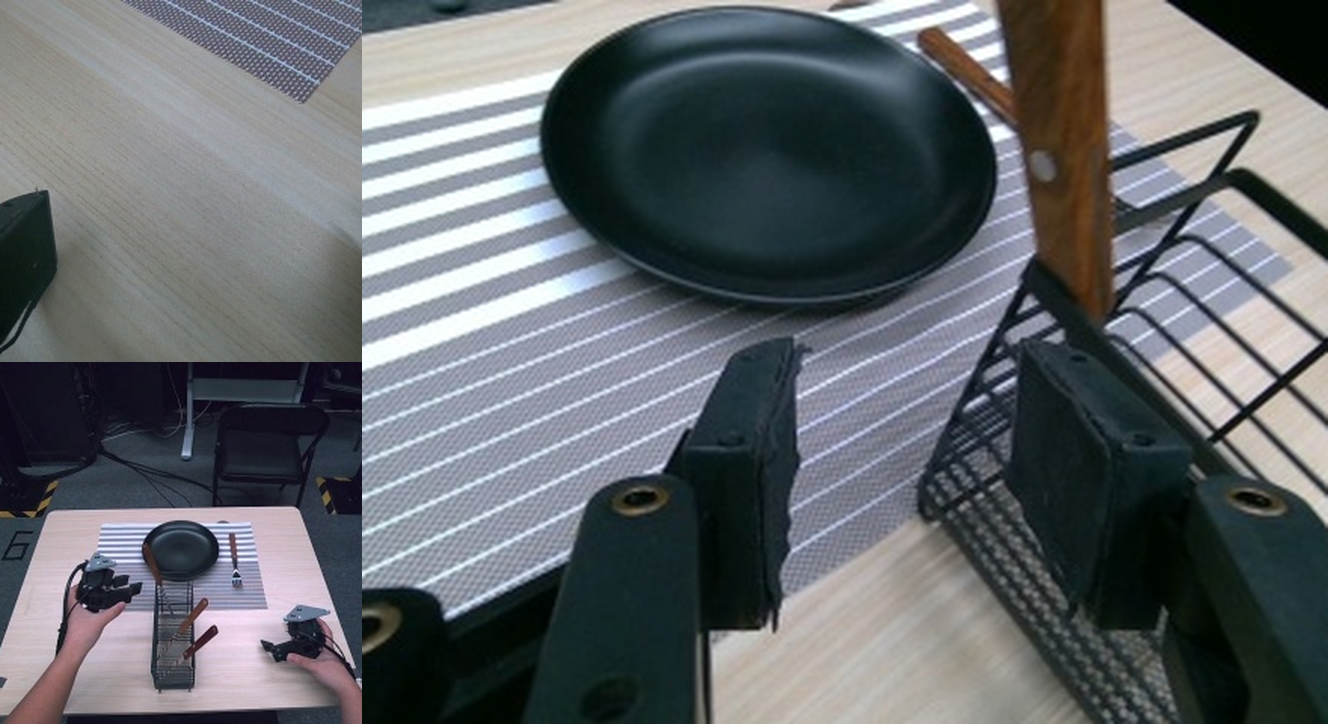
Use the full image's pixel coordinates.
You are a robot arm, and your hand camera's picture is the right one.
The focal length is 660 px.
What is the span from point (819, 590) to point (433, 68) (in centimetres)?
33.3

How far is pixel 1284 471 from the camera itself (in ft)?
0.915

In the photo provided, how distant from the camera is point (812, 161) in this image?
1.080 ft

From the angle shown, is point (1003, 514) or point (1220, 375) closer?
point (1003, 514)

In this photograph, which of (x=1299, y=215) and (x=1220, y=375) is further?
(x=1220, y=375)

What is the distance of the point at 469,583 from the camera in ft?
0.678

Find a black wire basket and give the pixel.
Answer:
(1180, 348)

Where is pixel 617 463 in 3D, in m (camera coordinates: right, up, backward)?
(-0.082, -0.036, -0.236)

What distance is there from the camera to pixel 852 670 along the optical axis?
0.682 ft

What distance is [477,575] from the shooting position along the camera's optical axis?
0.209 m

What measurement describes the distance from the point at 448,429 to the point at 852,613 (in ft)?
0.513

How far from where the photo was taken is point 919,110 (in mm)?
348

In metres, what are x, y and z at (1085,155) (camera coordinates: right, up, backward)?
(0.040, 0.034, -0.108)

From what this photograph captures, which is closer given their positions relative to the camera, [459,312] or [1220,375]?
[459,312]

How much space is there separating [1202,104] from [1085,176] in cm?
39.5

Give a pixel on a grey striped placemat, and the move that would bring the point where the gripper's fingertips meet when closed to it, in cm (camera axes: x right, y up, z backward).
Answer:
[397, 302], offset (-18.9, 3.1, -14.7)

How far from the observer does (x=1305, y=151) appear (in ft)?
1.343

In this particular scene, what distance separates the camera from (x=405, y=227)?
282 mm

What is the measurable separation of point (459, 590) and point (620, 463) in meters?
0.061

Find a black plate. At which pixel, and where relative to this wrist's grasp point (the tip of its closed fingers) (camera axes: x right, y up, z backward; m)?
(770,146), offset (-0.048, 0.116, -0.218)
